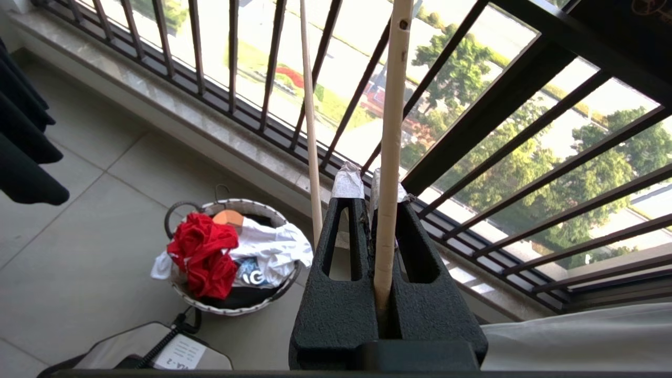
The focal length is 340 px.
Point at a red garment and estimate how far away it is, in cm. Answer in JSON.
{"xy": [202, 252], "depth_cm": 87.6}
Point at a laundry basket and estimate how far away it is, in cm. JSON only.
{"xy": [272, 212], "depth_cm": 108.8}
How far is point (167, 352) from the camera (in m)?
0.926
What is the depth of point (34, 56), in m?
1.420
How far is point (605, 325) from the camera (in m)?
0.623
